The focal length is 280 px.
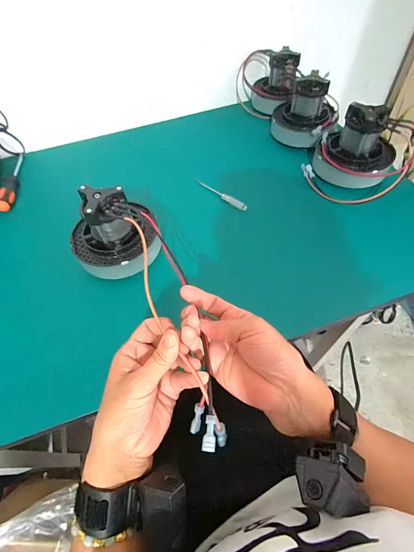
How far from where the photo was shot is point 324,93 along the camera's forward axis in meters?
0.51

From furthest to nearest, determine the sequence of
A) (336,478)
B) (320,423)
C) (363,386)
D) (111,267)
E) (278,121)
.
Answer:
1. (363,386)
2. (278,121)
3. (111,267)
4. (320,423)
5. (336,478)

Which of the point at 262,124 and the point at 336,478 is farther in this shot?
the point at 262,124

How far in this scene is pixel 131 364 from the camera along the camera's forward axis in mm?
256

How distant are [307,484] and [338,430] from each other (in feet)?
0.17

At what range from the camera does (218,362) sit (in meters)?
0.26

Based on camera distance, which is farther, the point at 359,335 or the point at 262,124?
the point at 359,335

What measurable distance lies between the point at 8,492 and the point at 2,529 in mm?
192

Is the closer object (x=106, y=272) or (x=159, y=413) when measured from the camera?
(x=159, y=413)

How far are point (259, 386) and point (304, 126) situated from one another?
527 mm

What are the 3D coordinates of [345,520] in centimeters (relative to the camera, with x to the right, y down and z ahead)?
(9.5, 16.8, 19.0)

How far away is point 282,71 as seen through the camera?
0.59 metres

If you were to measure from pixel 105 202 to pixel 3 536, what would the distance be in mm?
636

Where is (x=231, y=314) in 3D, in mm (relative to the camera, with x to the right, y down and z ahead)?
(25, 39, 277)

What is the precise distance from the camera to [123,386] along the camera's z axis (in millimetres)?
233

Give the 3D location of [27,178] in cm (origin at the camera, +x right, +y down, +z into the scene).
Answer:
(-36.7, -19.8, 56.5)

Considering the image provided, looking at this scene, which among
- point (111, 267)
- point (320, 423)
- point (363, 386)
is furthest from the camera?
point (363, 386)

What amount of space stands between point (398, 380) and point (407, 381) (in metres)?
0.03

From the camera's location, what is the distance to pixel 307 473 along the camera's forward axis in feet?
0.65

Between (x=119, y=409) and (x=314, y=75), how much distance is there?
0.63 m

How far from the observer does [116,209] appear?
0.35 m

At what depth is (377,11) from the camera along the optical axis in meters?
0.65

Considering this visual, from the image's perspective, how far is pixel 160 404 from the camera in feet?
0.84
